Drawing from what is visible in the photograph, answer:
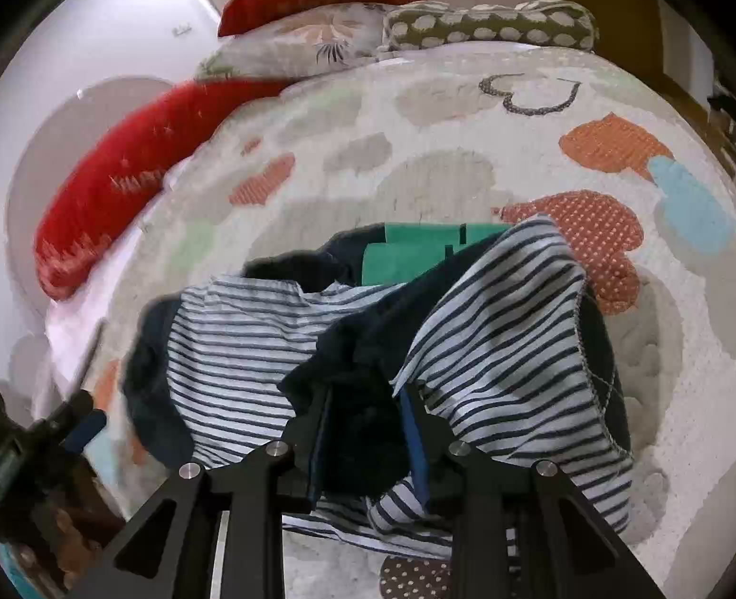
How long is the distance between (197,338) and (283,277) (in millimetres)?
72

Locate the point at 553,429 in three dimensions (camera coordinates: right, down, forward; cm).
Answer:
(6.2, 4.2, 7.6)

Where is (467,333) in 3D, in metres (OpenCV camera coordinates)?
(0.037, 0.012, 0.104)

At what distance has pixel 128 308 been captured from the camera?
0.979 ft

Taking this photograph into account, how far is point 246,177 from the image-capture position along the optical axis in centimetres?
31.8

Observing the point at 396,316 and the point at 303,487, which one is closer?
the point at 303,487

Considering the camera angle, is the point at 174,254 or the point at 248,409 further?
the point at 174,254

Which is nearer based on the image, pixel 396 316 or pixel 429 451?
pixel 429 451

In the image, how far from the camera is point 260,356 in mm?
149

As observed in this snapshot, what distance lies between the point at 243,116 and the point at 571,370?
2.175 ft

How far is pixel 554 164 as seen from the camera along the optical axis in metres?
0.16

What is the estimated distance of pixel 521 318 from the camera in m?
0.10

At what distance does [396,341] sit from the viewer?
0.12m

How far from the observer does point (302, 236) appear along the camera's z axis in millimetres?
212

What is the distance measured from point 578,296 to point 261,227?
0.24 metres

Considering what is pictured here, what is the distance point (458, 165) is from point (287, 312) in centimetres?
15.7

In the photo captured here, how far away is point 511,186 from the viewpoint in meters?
0.17
